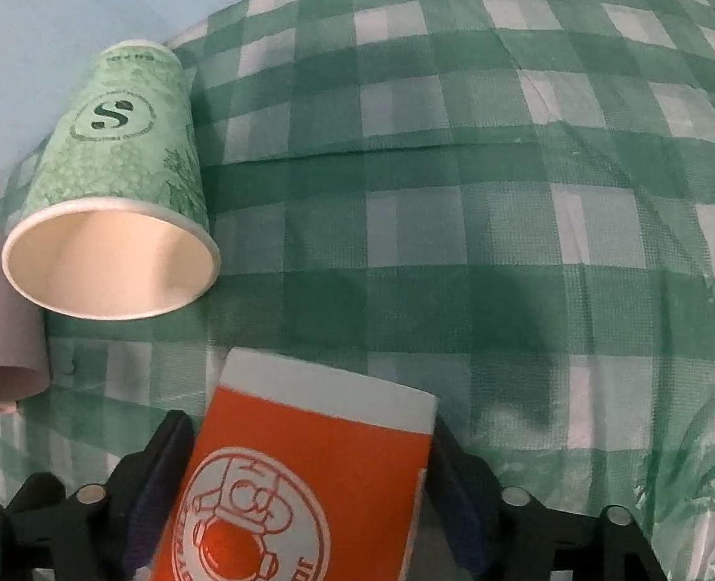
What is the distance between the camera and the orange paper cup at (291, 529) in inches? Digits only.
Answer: 3.1
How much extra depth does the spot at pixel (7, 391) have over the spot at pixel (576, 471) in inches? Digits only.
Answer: 2.9
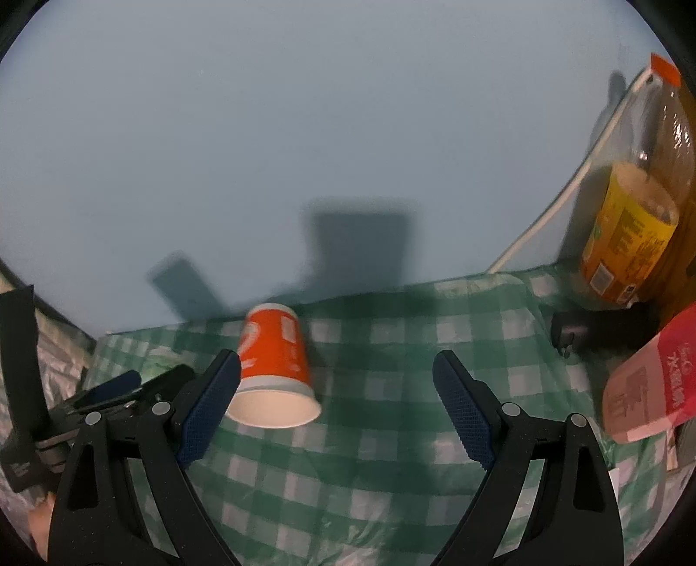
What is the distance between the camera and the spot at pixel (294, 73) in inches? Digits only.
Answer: 4.9
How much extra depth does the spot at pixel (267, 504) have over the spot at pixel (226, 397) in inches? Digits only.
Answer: 3.9
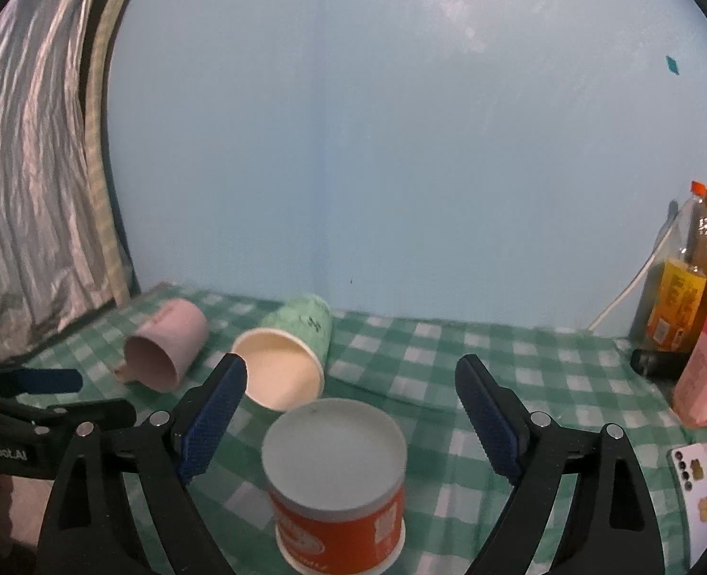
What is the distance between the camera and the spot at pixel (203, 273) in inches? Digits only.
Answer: 19.6
